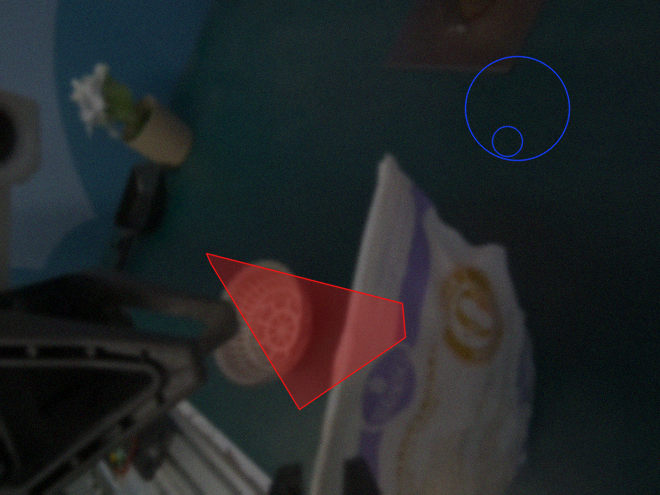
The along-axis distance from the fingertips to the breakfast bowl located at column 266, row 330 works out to two hundred fifty-seven millimetres.
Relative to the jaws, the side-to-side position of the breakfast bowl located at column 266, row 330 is forty-nine millimetres left.
